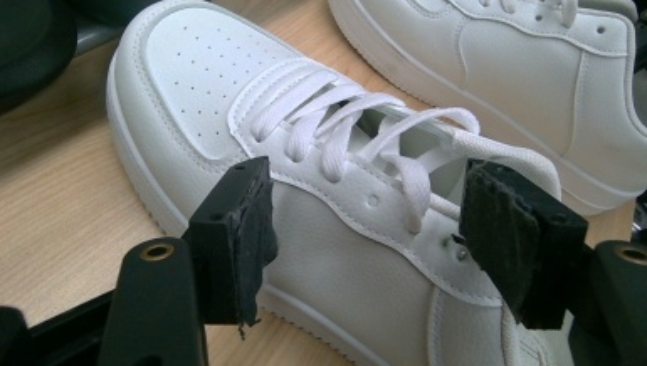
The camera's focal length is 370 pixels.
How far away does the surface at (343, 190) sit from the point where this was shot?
approximately 0.125 m
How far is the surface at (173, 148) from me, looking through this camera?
approximately 0.144 m
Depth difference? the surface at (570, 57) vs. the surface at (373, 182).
approximately 0.079 m
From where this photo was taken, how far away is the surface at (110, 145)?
approximately 0.185 m
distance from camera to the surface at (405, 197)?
approximately 0.113 m
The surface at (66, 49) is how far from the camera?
approximately 0.167 m
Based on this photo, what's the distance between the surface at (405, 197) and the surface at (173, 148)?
approximately 0.092 m
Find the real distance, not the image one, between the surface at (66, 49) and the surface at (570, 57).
approximately 0.259 m
